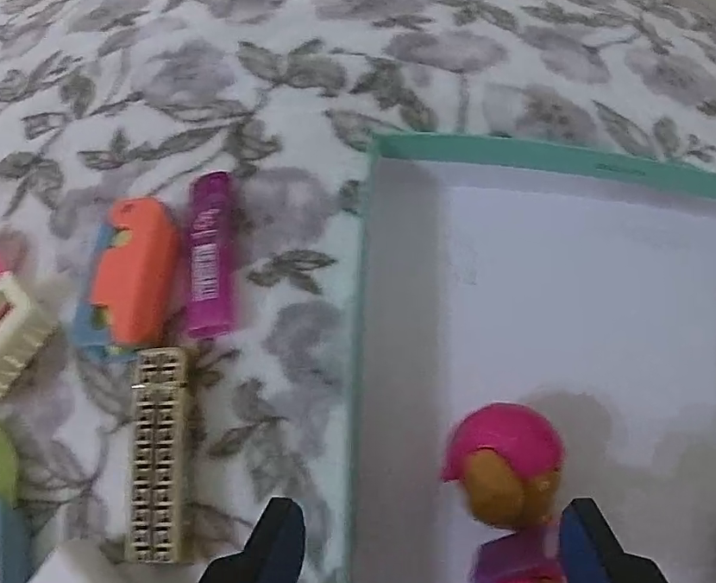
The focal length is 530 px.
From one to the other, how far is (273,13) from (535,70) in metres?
0.175

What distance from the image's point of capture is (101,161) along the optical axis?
266mm

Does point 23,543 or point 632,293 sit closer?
point 23,543

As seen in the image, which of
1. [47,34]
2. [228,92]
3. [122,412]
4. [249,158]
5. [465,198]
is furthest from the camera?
[47,34]

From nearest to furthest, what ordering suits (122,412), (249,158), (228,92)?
(122,412) < (249,158) < (228,92)

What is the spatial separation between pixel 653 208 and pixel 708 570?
171mm

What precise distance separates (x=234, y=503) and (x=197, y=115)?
0.204m

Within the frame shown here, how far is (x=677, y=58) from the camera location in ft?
1.000

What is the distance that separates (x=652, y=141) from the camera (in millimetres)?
261

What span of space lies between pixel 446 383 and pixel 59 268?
192 mm

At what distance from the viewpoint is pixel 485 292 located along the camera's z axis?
213 mm

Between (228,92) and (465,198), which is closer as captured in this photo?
(465,198)

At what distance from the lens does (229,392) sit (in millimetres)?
200

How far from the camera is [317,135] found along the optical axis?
0.263m

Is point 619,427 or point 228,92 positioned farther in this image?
point 228,92

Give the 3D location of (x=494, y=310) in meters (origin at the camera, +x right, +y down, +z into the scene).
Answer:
(0.055, 0.007, 0.209)

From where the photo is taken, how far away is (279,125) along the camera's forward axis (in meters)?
0.267

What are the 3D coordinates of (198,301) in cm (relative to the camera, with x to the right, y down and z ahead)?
(-6.4, 0.3, 20.8)

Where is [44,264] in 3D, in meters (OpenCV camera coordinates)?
(-0.159, -0.019, 0.235)

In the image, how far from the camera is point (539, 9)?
1.062ft

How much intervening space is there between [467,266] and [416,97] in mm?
110

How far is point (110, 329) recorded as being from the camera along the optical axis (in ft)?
0.638

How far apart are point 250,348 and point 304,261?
44 mm
